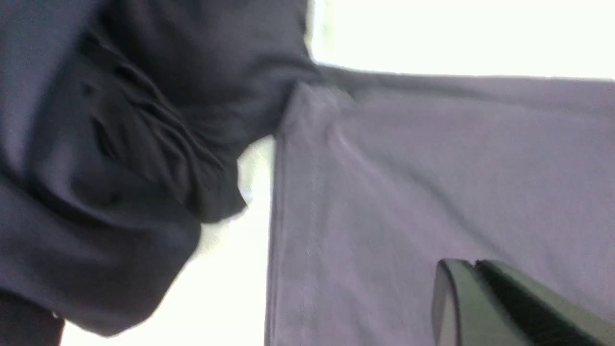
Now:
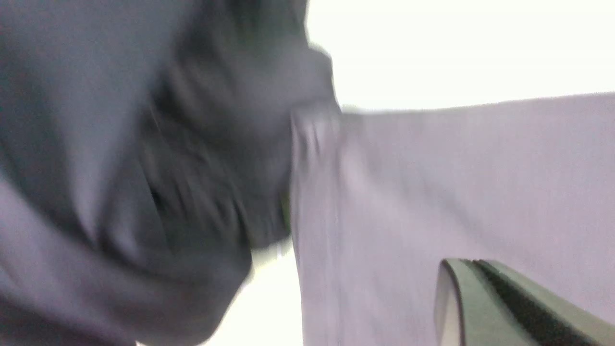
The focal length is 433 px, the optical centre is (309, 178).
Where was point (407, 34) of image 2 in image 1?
out of view
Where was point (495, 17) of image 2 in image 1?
out of view
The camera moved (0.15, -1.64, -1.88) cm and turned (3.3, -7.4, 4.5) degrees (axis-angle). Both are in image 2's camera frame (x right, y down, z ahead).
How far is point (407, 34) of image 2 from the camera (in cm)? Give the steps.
In image 1: out of view, so can't triangulate
Depth by eye ~ 26.0 cm
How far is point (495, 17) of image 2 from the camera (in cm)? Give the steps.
In image 1: out of view, so can't triangulate
Depth by eye ~ 25.9 cm
